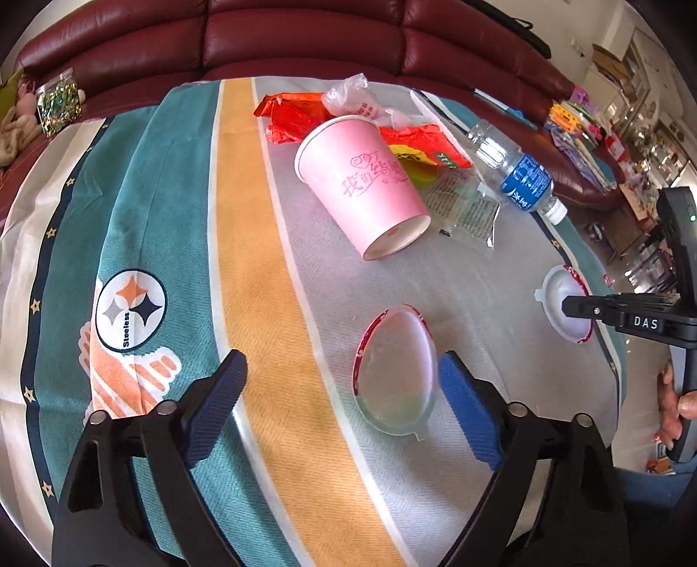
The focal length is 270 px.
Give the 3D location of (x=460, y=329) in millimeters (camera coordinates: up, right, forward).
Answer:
(-32, 84, 174)

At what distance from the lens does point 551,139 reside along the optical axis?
89.7cm

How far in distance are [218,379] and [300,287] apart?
8.9 centimetres

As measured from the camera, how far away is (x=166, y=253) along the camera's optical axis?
0.521ft

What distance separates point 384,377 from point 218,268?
0.122 meters

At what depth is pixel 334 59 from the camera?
0.670 metres

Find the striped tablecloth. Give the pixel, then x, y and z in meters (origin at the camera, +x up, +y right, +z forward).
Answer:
(261, 261), at (0.015, -0.052, 0.170)

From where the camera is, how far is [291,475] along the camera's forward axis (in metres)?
0.111

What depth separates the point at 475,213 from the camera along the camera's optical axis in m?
0.206

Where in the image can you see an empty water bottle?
[518, 174]

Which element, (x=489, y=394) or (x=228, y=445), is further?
(x=228, y=445)

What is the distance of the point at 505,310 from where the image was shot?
7.52 inches

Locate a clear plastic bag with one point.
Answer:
[348,93]

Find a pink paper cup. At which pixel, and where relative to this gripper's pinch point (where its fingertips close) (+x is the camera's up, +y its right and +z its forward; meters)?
(361, 187), offset (0.091, 0.012, 0.018)

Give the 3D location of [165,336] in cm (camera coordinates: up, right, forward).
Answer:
(-3.1, -10.4, 13.2)

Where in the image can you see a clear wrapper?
(466, 204)

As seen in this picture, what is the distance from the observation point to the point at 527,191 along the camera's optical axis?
9.48 inches

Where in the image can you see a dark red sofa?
(304, 39)

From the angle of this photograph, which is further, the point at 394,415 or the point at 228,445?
the point at 394,415

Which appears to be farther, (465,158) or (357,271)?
(465,158)

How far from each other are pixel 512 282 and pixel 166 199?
0.310 metres

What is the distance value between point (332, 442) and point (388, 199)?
0.137 m

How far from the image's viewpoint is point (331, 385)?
13.9cm
